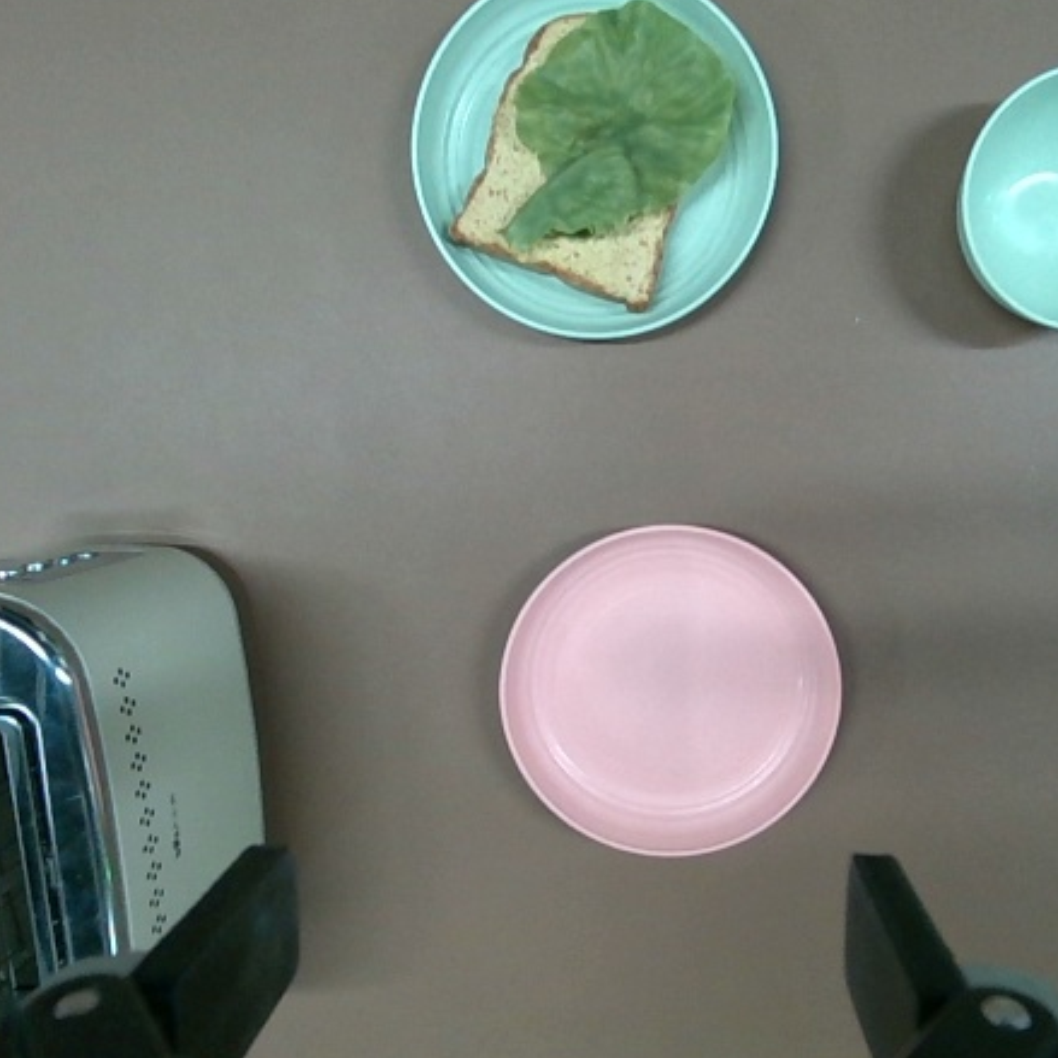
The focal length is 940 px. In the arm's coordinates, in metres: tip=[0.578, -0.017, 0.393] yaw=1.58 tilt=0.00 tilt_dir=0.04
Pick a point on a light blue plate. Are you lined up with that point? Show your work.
Light blue plate: pixel (724, 215)
Where the gripper would land: (615, 597)
Error right in the picture: about 0.064 m
Error up in the picture: about 0.214 m
Picture right, in the arm's axes = (cos(yaw), sin(yaw)) = (cos(1.58), sin(1.58)) = (-0.009, 1.000)
Picture up, in the arm's axes = (-sin(yaw), cos(yaw)) = (-1.000, -0.009)
Move = error right * picture right + error up * picture up = 0.064 * (-0.009, 1.000) + 0.214 * (-1.000, -0.009) = (-0.215, 0.062) m
Target = tip + move = (0.578, -0.017) + (-0.215, 0.062) = (0.363, 0.045) m
Distance to move = sqrt((-0.215)^2 + 0.062^2) = 0.224 m
Lined up (within 0.02 m)? 0.224 >= 0.02, so no
